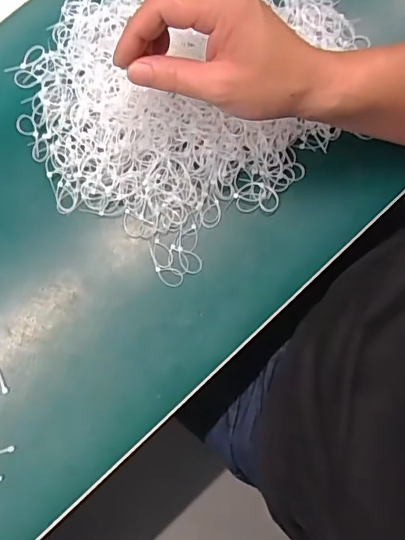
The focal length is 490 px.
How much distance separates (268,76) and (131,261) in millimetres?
171

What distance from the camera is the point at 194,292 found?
0.38 metres

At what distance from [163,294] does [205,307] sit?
0.03 metres

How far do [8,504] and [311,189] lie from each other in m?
0.33

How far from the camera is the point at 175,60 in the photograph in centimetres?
29.8

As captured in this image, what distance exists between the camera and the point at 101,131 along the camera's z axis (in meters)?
0.37

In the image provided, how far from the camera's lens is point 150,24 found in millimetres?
277

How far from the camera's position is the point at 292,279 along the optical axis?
15.40 inches

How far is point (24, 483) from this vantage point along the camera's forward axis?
35.4 cm

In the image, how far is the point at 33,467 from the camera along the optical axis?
35.6cm

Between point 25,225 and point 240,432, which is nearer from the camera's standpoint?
point 25,225

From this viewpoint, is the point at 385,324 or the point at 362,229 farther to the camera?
the point at 362,229

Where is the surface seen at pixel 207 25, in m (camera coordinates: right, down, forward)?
(0.002, -0.145, 0.280)

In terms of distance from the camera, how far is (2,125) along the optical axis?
389mm

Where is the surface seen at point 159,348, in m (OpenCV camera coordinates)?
(-0.034, 0.059, 0.374)

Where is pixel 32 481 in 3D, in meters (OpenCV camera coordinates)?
(-0.124, 0.153, 0.354)

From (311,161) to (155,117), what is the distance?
0.13 m

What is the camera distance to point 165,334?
1.234 ft

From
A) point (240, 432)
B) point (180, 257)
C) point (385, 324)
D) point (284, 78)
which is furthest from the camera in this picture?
point (240, 432)

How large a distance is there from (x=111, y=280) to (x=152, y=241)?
0.144 feet

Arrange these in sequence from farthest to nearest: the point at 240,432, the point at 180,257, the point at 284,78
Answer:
the point at 240,432
the point at 180,257
the point at 284,78

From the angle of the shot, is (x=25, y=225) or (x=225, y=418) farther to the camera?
(x=225, y=418)

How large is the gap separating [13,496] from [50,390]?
0.255 ft
